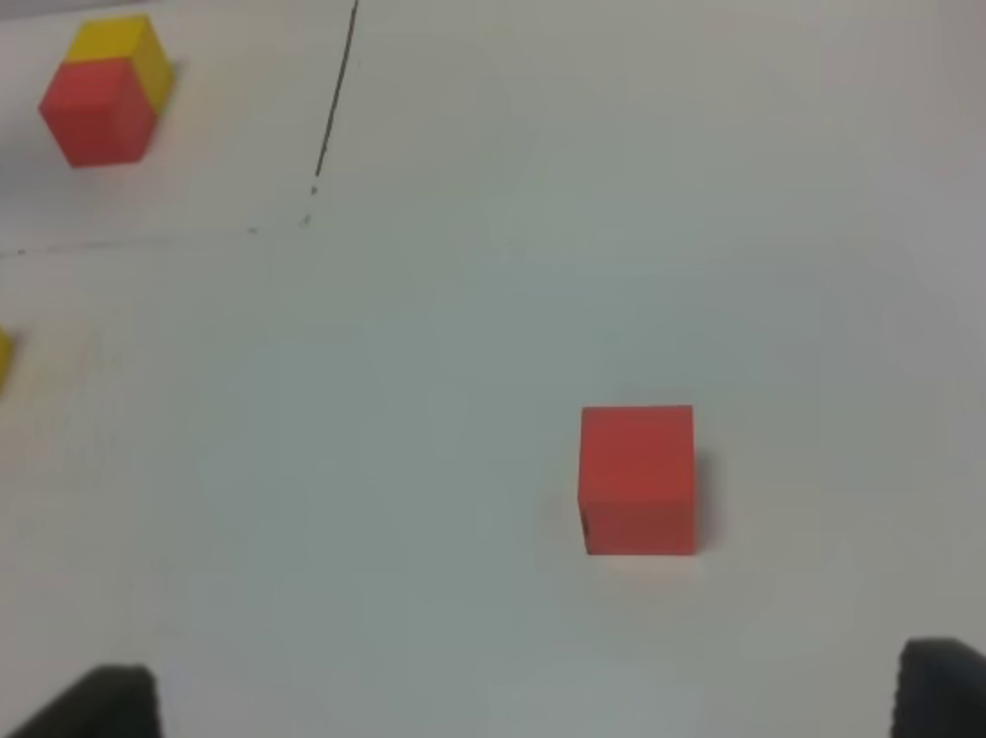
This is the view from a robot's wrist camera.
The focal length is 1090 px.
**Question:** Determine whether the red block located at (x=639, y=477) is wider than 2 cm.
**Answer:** Yes

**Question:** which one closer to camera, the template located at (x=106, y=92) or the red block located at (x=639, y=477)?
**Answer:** red block

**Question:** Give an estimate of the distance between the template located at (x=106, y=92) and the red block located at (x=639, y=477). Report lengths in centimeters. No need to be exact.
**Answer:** 37

